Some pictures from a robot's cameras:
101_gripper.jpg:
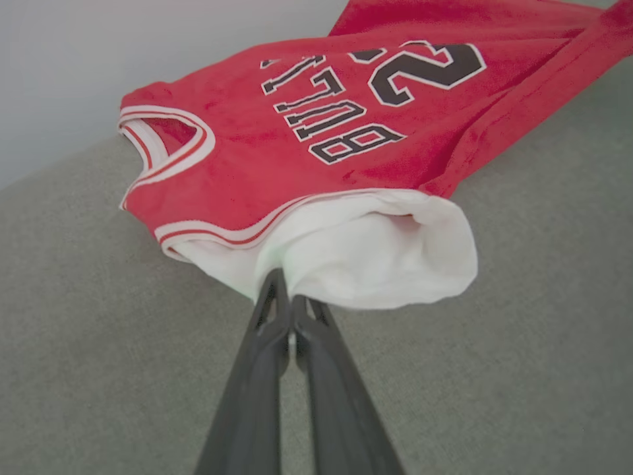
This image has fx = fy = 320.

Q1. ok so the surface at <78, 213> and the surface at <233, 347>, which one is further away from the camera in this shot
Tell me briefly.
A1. The surface at <78, 213> is more distant.

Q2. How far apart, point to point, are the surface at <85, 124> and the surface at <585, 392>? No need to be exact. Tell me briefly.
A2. Estimated: 0.51 m.

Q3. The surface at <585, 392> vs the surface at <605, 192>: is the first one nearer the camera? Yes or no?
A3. Yes

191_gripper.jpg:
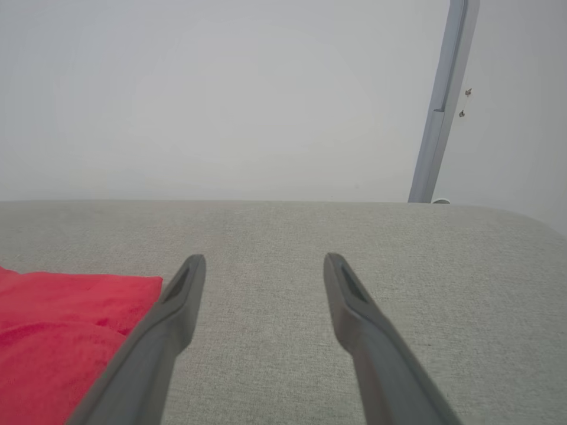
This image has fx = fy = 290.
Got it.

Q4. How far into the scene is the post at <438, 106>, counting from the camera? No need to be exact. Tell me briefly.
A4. That's 0.53 m.

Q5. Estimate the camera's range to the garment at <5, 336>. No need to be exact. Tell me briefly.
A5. Its depth is about 0.17 m.

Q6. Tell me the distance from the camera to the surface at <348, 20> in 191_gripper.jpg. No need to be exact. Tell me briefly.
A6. Estimated at 0.45 m.

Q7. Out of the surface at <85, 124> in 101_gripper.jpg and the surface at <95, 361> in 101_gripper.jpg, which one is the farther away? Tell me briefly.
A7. I think the surface at <85, 124> in 101_gripper.jpg.

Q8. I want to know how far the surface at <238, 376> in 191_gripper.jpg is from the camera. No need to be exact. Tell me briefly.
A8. Approximately 0.21 m.

